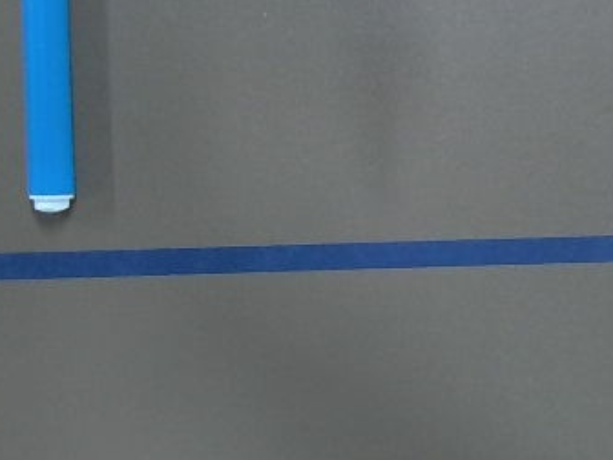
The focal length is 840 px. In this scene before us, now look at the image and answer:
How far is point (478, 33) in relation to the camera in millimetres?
302

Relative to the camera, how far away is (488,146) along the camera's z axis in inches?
12.05

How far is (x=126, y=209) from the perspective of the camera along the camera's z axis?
1.035 feet

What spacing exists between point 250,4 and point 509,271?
0.446 feet

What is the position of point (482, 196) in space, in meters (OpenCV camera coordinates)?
(0.065, -0.013, 0.308)

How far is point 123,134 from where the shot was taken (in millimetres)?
313

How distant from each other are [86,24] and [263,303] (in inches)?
4.66

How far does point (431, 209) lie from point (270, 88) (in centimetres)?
7.3

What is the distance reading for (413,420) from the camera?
0.318 m

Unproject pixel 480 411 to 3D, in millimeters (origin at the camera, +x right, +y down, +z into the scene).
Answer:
(67, 70, 317)

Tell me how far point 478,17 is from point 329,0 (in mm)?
54

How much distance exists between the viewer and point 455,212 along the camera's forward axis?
1.015 feet

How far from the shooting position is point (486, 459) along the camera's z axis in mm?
319

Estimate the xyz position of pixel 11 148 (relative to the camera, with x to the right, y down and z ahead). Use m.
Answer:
(-0.106, -0.029, 0.315)

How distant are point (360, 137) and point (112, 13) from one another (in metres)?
0.098

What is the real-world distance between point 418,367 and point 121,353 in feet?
0.366

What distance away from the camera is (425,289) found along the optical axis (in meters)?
0.313

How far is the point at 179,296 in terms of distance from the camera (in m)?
0.318
